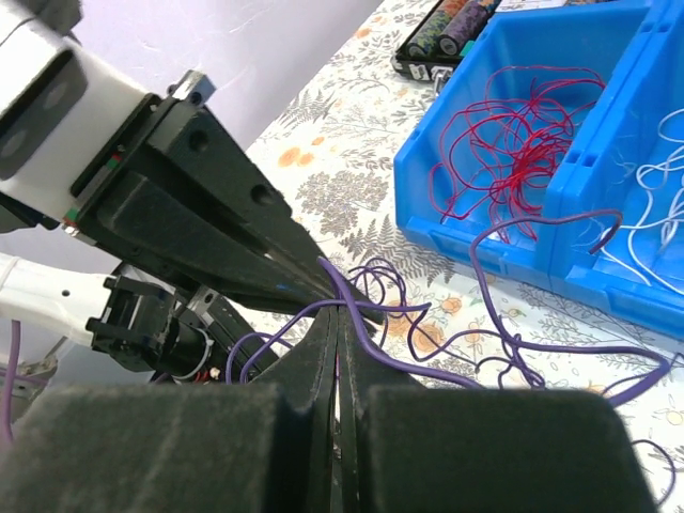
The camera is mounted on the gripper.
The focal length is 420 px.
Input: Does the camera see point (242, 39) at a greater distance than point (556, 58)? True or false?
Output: True.
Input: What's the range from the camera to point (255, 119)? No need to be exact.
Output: I'd say 800mm.
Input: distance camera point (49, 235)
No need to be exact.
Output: I'd say 657mm.
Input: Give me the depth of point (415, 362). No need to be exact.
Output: About 395mm from the camera.
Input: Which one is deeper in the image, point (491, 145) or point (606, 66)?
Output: Point (491, 145) is farther.
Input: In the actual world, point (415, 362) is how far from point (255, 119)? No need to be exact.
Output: Close to 595mm.
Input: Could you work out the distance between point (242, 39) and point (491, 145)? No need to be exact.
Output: Best guess: 501mm.
